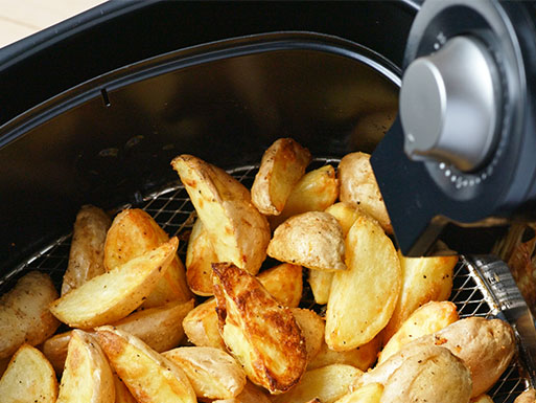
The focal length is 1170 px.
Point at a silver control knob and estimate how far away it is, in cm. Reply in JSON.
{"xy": [450, 105], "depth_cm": 37.7}
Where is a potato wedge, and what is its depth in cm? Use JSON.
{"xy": [136, 325], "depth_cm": 56.6}
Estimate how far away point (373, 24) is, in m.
0.578
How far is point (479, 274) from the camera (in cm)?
59.3
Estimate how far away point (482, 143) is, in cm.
37.9
